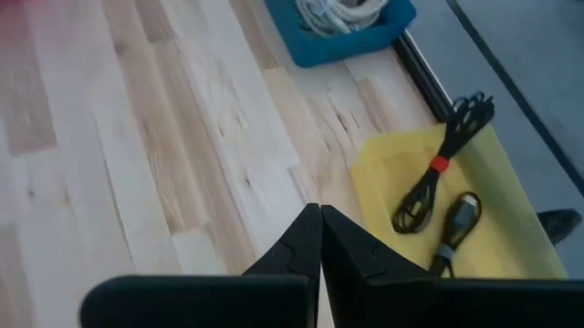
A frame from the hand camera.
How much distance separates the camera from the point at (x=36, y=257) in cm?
30.2 cm
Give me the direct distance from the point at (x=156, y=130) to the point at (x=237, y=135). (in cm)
10.1 cm
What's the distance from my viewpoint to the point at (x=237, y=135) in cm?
38.6 cm
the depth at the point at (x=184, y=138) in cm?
37.2 cm
